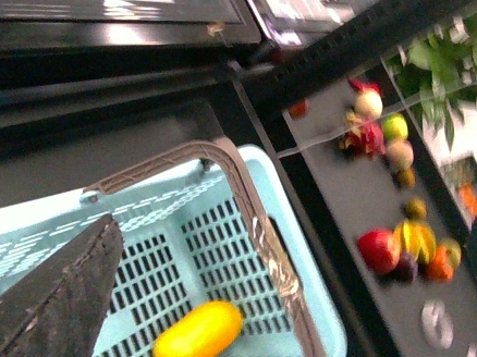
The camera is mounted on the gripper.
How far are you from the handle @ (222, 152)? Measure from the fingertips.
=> approx. 24 cm
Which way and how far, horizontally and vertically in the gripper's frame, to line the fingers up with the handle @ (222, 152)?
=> 3 cm left and 11 cm down
